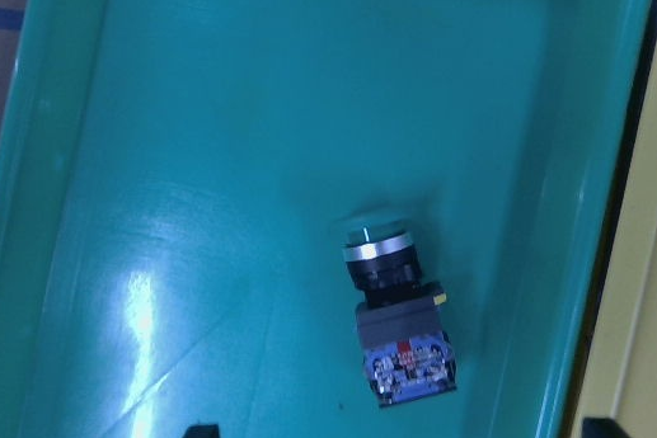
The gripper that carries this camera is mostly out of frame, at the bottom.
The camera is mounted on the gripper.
- What distance separates the green button seen at <394, 310> from the camera? Tell me briefly.
- I'd estimate 22.8cm.
- To get the green button seen at <394, 310> straight ahead of the gripper, up or down in its camera view? Tell me briefly.
- Up, in the image.
